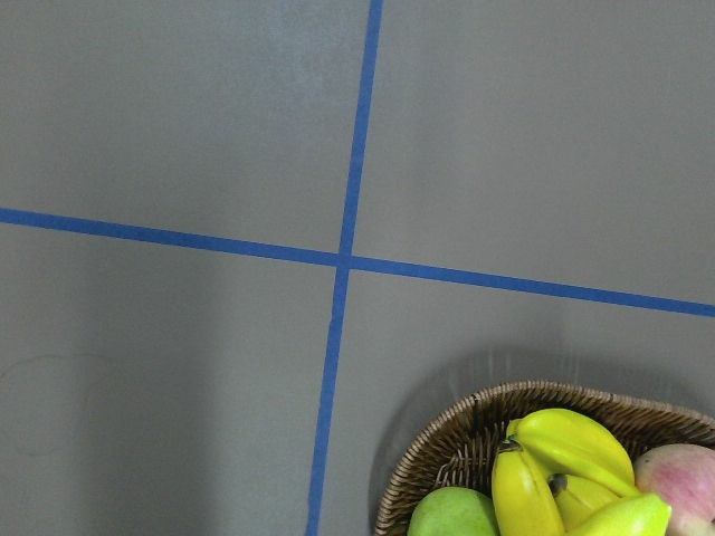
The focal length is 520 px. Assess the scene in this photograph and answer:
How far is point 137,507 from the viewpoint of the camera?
0.363 meters

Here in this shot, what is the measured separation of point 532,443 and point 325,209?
0.708 feet

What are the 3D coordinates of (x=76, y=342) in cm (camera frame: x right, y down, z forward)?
(-19.7, 5.3, 36.0)

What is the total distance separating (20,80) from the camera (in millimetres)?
358

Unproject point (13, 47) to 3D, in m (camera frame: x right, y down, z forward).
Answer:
(-0.240, -0.153, 0.358)

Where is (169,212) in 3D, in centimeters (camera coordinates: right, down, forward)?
(-13.5, -3.8, 36.9)

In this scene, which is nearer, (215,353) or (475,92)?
(215,353)

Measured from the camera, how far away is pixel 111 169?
1.197ft

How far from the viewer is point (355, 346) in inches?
15.13

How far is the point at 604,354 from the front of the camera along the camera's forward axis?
0.409m

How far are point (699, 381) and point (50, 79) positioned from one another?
1.792 ft

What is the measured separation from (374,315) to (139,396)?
0.178m

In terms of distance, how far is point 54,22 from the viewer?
36.2 centimetres

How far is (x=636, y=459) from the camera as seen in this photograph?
38.6 cm

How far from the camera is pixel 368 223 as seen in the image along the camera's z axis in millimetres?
387

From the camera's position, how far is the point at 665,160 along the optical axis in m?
0.418

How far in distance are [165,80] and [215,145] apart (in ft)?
0.189

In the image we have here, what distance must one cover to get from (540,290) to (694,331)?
0.449 ft

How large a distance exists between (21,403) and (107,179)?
0.546ft

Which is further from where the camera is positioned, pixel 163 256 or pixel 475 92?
pixel 475 92

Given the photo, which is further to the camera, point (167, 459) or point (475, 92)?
point (475, 92)
